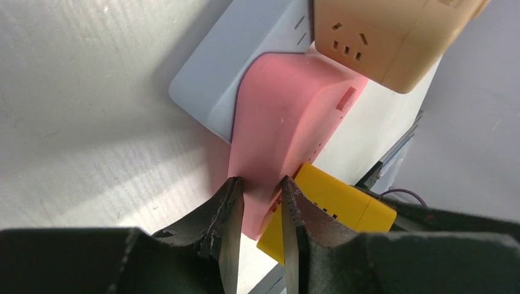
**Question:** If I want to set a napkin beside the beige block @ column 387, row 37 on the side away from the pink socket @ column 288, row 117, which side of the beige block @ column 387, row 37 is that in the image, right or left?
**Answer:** Right.

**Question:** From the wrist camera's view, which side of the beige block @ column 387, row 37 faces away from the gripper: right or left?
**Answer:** Right.

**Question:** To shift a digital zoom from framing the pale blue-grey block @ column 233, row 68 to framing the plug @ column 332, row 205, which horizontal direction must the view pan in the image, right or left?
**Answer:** Right.

